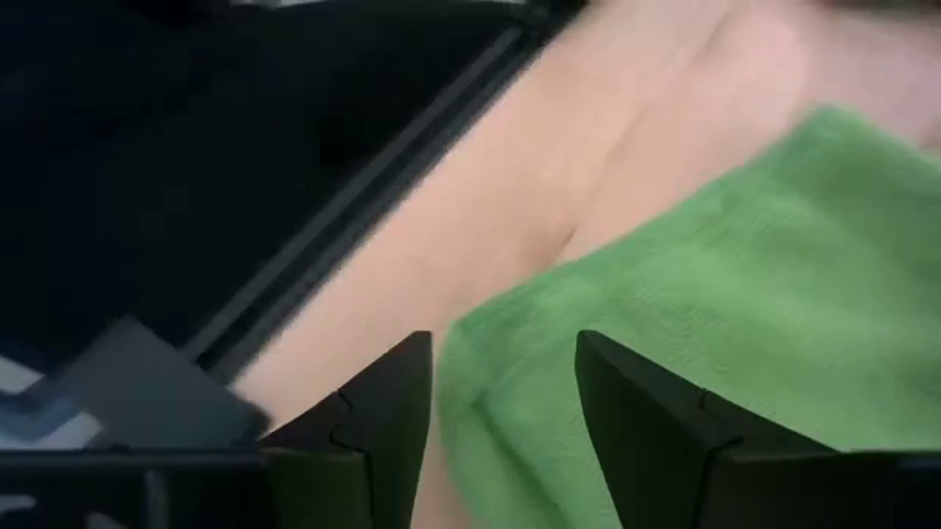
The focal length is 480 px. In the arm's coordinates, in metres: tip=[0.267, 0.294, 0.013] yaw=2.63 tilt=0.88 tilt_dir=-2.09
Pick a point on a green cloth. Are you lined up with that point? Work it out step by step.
Green cloth: pixel (769, 288)
Where the gripper would land if lowered vertically: (501, 387)
Error right in the picture ≈ 0.088 m
Error up in the picture ≈ 0.032 m
Picture right, in the arm's axes = (cos(yaw), sin(yaw)) = (cos(2.63), sin(2.63)) = (-0.872, 0.490)
Picture up, in the arm's axes = (-sin(yaw), cos(yaw)) = (-0.490, -0.872)
Move = error right · picture right + error up · picture up = 0.088 · (-0.872, 0.490) + 0.032 · (-0.490, -0.872) = (-0.092, 0.015) m
New position = tip + move = (0.267, 0.294) + (-0.092, 0.015) = (0.175, 0.309) m
Length of the move = √((-0.092)² + 0.015²) = 0.093 m
Lined up (within 0.02 m)? 0.093 ≥ 0.02, so no
